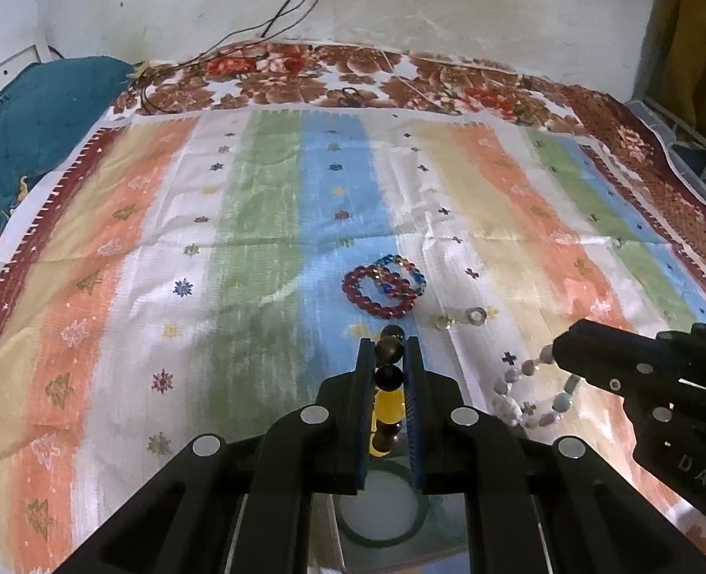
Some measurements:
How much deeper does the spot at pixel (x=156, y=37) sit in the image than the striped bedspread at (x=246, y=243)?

28.3 cm.

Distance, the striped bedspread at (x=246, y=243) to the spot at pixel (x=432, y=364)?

25.4 cm.

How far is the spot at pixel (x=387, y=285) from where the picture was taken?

37.8 cm.

